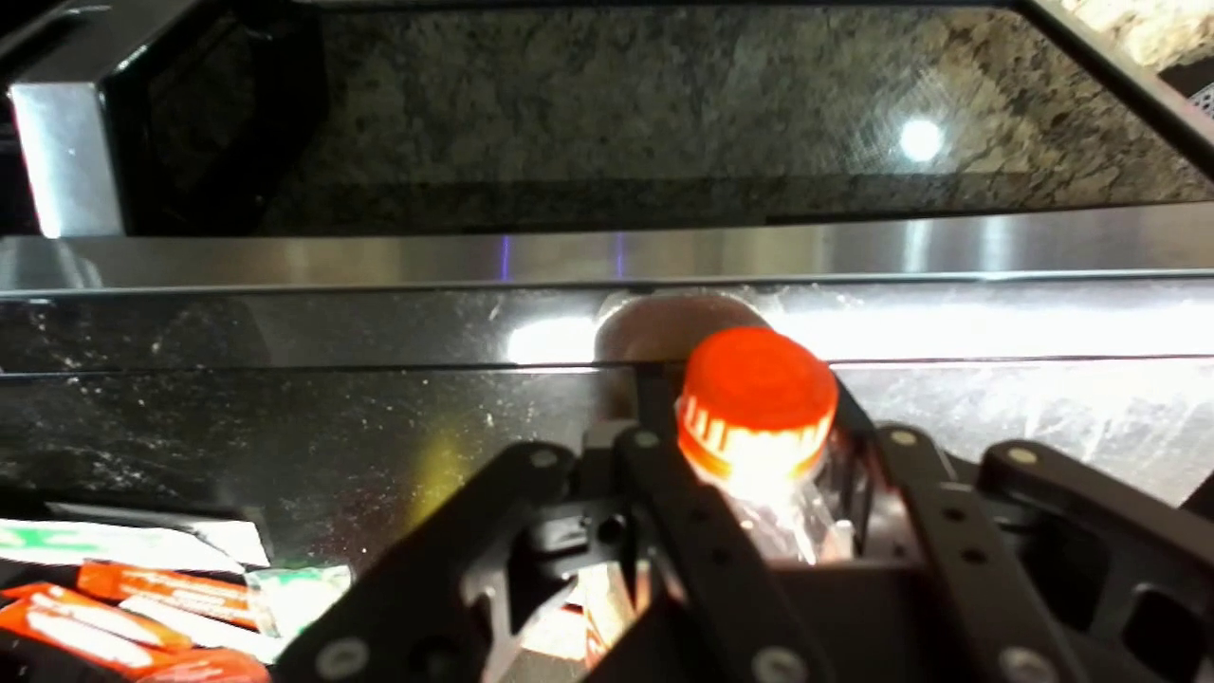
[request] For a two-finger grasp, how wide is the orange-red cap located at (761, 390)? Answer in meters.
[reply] Something like 0.031 meters.
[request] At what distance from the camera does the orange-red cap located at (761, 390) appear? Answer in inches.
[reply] The orange-red cap located at (761, 390) sits about 5.7 inches away.
